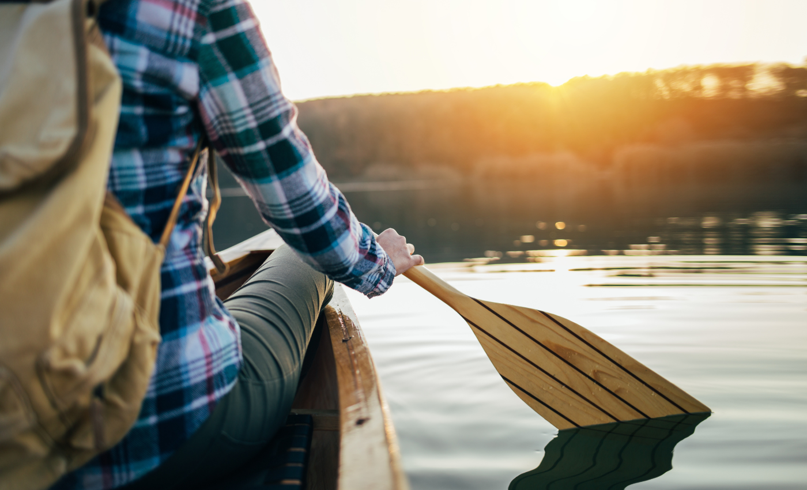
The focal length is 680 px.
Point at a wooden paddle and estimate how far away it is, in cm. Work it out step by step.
Position in the image: (561, 362)
Edge pixels: (406, 275), (708, 411)
Size in pixels = sqrt((708 - 406)^2 + (411 - 275)^2) = 331 px
Real size ≈ 50.0 cm
Depth = focal length * real size / size in pixels = 680 * 50.0 / 331 = 102.7 cm
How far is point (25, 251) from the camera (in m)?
0.421
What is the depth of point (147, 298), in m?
0.481
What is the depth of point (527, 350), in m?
1.025
